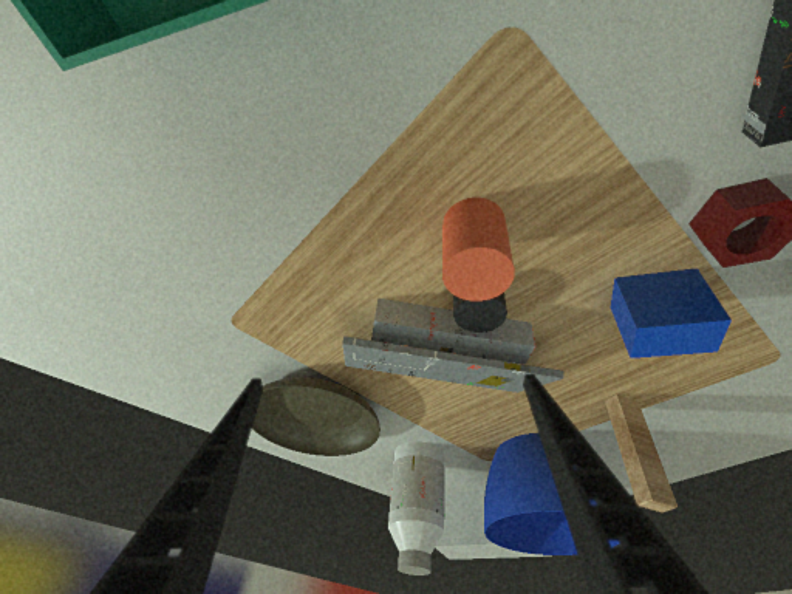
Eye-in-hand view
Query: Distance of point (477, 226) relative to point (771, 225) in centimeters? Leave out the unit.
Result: 15.5
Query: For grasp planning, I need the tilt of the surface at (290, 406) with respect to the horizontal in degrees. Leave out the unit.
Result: 0
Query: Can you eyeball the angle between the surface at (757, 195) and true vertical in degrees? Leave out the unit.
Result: 0
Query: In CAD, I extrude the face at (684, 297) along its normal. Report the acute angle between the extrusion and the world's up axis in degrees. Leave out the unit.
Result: 90
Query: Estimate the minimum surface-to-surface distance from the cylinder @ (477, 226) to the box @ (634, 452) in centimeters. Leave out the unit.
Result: 19.6
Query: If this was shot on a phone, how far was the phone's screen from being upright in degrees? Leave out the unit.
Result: 45
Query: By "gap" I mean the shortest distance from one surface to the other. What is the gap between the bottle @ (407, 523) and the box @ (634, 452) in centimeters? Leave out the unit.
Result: 17.4
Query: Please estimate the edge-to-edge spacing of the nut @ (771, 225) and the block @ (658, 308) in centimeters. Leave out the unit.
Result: 1.7
